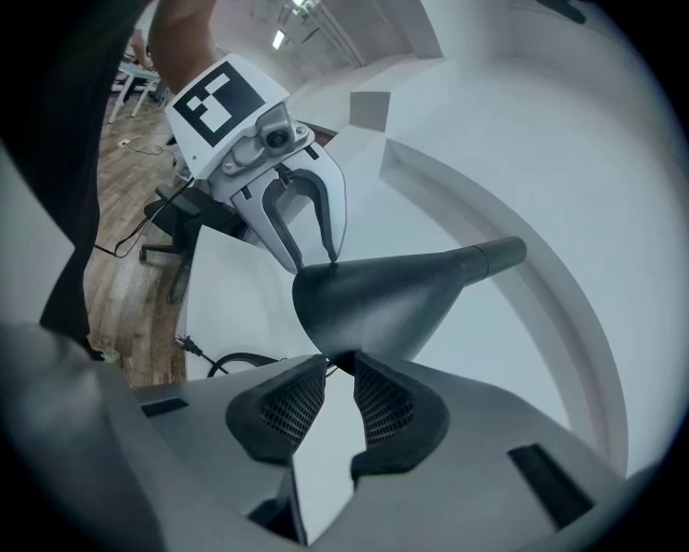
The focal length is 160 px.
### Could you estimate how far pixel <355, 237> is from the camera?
81.8cm

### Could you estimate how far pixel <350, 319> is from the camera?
12.0cm

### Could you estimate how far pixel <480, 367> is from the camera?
40.9cm

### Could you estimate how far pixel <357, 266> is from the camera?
14.1cm

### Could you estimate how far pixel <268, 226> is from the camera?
13.9cm

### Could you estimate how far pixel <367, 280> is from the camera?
13.2cm

